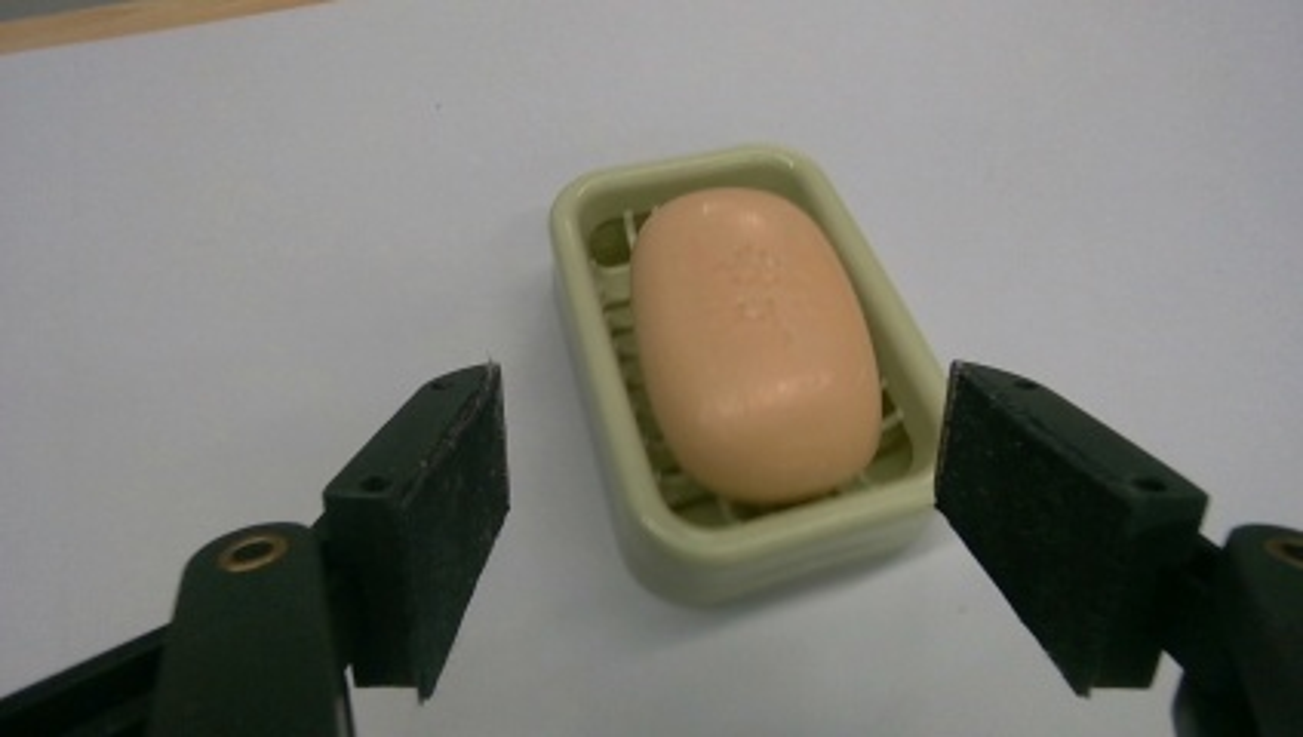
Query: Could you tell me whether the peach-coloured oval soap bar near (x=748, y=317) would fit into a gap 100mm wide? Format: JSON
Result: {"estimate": true}
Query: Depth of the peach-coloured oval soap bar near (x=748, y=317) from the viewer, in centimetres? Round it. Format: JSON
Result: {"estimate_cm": 16}
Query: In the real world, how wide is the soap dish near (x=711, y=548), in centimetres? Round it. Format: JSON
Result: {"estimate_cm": 9}
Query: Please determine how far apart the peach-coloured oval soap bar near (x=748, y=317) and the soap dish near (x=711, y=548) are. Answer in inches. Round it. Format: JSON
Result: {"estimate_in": 2}
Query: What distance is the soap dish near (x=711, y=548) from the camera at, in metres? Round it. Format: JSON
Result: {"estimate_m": 0.14}
